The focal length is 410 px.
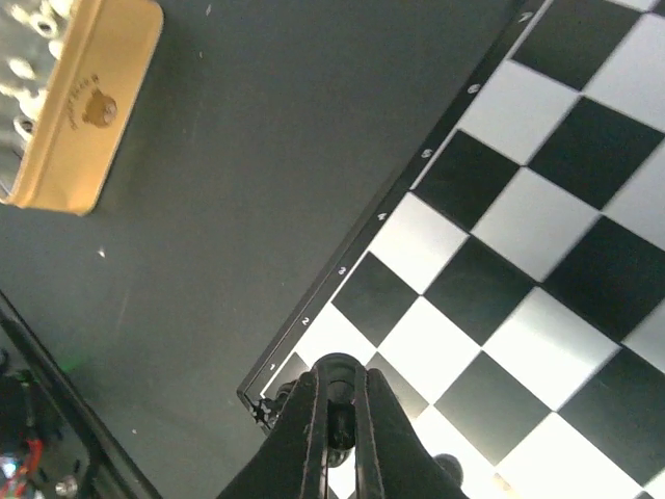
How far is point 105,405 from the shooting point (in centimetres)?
30.7

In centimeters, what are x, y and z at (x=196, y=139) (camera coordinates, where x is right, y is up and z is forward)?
(-8.9, 7.5, 27.6)

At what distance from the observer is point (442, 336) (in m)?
0.165

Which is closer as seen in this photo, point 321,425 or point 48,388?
point 321,425

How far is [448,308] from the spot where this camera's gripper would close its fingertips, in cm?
8.4

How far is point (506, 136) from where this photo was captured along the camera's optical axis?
0.521ft

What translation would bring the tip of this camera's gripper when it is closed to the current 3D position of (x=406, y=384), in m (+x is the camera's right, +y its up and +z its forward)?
(0.030, -0.023, 0.076)

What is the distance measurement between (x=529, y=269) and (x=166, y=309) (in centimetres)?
22.8

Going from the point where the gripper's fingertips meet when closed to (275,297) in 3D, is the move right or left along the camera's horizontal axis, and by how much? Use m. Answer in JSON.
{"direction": "left", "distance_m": 0.032}

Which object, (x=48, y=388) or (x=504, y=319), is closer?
(x=504, y=319)

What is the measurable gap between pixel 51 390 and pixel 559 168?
0.394m

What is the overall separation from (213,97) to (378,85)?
0.122m

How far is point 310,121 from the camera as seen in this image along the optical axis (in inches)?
8.94

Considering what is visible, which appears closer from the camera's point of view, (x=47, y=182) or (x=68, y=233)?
(x=47, y=182)

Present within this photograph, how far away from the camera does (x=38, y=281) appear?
377 mm

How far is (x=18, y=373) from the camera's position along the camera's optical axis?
34.6cm

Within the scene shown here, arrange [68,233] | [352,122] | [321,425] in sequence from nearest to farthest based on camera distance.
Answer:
[321,425], [352,122], [68,233]

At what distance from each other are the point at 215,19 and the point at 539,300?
10.55 inches

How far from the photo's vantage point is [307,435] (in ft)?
0.205

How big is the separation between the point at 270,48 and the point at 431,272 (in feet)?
0.567

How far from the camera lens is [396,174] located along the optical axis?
0.598 feet

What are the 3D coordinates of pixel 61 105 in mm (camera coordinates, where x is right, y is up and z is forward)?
(-188, 102, 284)

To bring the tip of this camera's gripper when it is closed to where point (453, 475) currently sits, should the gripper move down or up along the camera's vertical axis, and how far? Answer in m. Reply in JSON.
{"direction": "down", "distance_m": 0.054}

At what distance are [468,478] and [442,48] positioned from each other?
187 millimetres

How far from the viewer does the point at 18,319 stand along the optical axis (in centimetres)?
38.8

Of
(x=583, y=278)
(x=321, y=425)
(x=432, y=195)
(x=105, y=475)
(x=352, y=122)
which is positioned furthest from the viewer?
(x=105, y=475)

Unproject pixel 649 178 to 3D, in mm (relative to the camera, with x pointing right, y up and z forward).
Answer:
(107, 24, 134)
